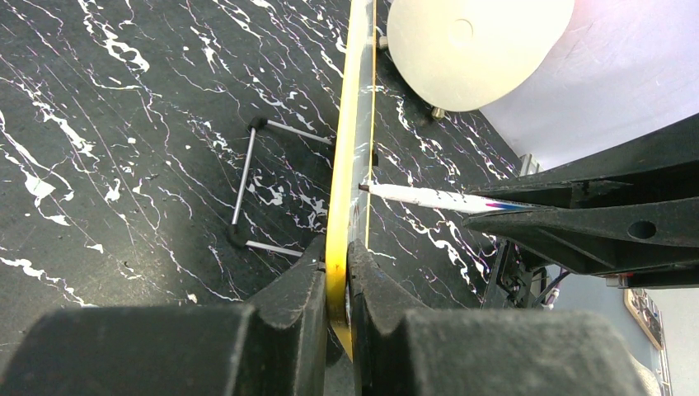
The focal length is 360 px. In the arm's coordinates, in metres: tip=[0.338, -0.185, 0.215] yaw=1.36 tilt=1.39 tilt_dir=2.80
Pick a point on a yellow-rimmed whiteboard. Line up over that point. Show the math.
Yellow-rimmed whiteboard: at (348, 212)
Where the gripper would land: (202, 312)
Offset right in the image ≈ -0.012 m, after correcting for the viewing angle (in raw pixels, the point is right of the landing spot)
Offset up in the image ≈ 0.002 m
Image right, in the arm's axes = (cos(yaw), sin(yaw)) = (cos(1.36), sin(1.36)) = (0.209, 0.978)
Image up, in the arm's axes = (-sin(yaw), cos(yaw)) = (-0.978, 0.209)
Move = offset right × image right + offset up × image up = -0.012 × (0.209, 0.978) + 0.002 × (-0.978, 0.209) = (-0.004, -0.011) m
New position = tip + move = (0.338, -0.185) + (-0.004, -0.011) = (0.334, -0.196) m
Distance to move = √((-0.004)² + (-0.011)²) = 0.012 m
Already lined up (within 0.02 m)? 0.012 < 0.02, so yes
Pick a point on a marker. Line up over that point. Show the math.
Marker: at (425, 197)
Where the gripper would land: (202, 312)
Offset right in the image ≈ 0.055 m
Offset up in the image ≈ 0.037 m
Image right, in the arm's axes = (cos(yaw), sin(yaw)) = (cos(1.36), sin(1.36)) = (0.209, 0.978)
Image up, in the arm's axes = (-sin(yaw), cos(yaw)) = (-0.978, 0.209)
Move = offset right × image right + offset up × image up = 0.055 × (0.209, 0.978) + 0.037 × (-0.978, 0.209) = (-0.025, 0.062) m
New position = tip + move = (0.338, -0.185) + (-0.025, 0.062) = (0.313, -0.123) m
Distance to move = √((-0.025)² + 0.062²) = 0.067 m
Already lined up (within 0.02 m)? 0.067 ≥ 0.02, so no
